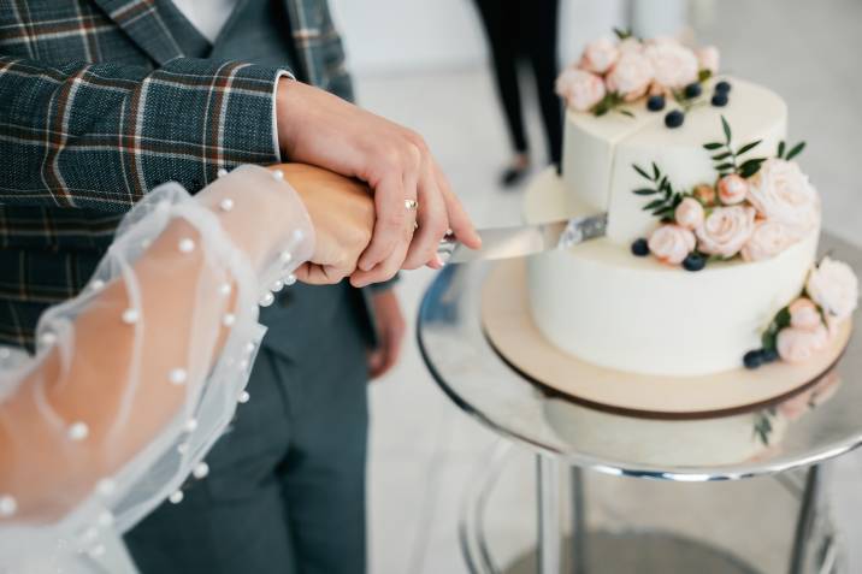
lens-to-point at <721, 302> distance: 0.985 metres.
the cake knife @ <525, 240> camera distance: 0.983 metres.
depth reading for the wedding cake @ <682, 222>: 0.968 metres.
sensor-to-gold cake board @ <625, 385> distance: 1.010 metres.
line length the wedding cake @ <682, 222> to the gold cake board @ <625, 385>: 0.141 metres.
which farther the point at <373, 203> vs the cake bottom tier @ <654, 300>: The cake bottom tier @ <654, 300>.
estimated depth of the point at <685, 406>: 0.980 metres.
